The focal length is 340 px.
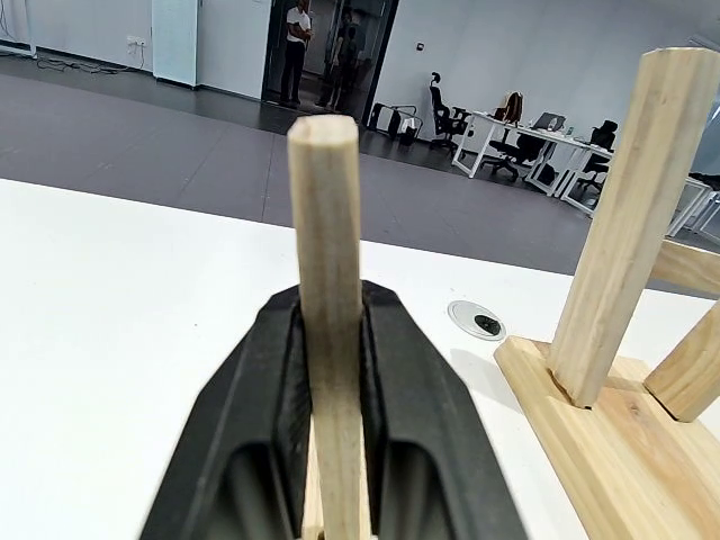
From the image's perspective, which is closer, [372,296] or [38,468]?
[372,296]

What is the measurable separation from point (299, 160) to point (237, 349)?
3.8 centimetres

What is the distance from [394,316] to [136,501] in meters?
0.160

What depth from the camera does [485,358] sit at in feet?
0.995

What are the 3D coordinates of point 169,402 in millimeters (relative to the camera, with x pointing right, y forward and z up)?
(-107, 195, -68)

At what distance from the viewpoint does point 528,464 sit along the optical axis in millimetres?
220

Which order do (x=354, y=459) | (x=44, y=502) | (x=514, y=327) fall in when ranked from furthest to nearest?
(x=514, y=327) → (x=44, y=502) → (x=354, y=459)

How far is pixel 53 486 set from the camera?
0.147 m

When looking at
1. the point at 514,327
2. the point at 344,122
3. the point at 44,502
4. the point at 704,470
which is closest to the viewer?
the point at 344,122

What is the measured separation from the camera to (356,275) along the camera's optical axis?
2.72 inches

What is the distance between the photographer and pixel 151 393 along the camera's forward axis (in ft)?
0.645

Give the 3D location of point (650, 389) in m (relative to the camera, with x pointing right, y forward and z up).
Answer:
(0.243, 0.280, -0.088)

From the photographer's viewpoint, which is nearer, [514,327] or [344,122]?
[344,122]

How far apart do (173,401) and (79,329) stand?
0.289 ft

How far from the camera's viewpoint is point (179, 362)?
219mm

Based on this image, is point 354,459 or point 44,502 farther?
point 44,502

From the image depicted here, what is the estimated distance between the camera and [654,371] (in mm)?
281

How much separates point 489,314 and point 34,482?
1.214 feet

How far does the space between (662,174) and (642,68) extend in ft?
0.195

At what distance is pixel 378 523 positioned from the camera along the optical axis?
0.061 meters

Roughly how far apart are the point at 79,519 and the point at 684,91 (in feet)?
1.114

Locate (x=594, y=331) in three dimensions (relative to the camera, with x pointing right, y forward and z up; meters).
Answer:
(0.155, 0.221, -0.031)

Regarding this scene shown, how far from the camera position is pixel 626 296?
20.7 centimetres
